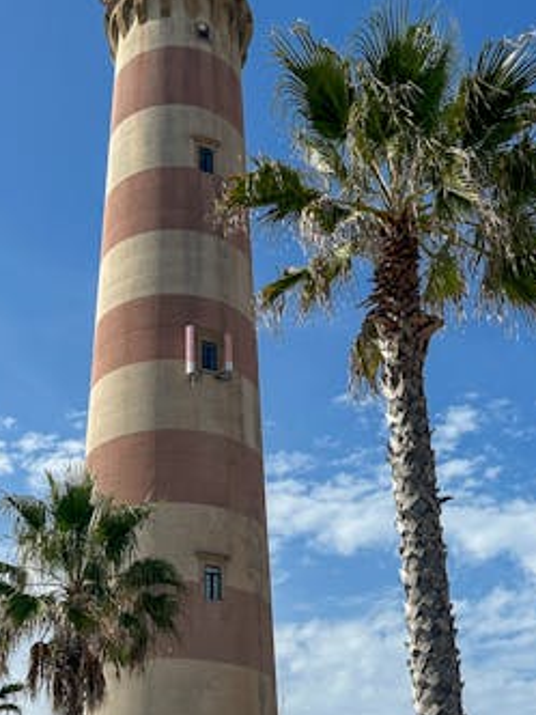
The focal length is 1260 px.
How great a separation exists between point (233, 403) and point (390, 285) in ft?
86.7

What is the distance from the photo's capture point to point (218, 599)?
36.4 metres

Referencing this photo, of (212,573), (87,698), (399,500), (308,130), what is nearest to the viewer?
(399,500)

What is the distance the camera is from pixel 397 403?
12.6 metres

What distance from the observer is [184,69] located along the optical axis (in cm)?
4435

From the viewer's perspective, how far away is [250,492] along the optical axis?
3886 centimetres

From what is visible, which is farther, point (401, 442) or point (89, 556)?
point (89, 556)

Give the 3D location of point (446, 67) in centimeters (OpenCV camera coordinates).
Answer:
(192, -310, 1377)

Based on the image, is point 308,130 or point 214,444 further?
point 214,444

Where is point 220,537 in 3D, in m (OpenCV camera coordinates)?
(-1.41, 5.35, 37.17)

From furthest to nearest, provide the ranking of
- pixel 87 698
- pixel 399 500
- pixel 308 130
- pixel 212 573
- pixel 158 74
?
pixel 158 74 → pixel 212 573 → pixel 87 698 → pixel 308 130 → pixel 399 500

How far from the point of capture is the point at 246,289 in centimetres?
4243

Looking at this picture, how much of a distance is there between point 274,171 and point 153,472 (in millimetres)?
23948

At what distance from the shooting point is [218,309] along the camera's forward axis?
40431 mm

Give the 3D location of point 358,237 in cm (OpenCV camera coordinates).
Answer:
(98, -129, 1378)

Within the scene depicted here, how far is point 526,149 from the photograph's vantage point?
44.8 ft

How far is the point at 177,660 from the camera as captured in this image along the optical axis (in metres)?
34.9

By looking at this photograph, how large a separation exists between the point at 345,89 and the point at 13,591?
1202cm

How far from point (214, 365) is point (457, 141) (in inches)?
1048

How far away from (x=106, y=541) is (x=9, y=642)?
2.45 m

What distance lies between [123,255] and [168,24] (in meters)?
9.36

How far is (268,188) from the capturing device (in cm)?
1446

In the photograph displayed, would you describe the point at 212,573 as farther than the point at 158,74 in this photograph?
No
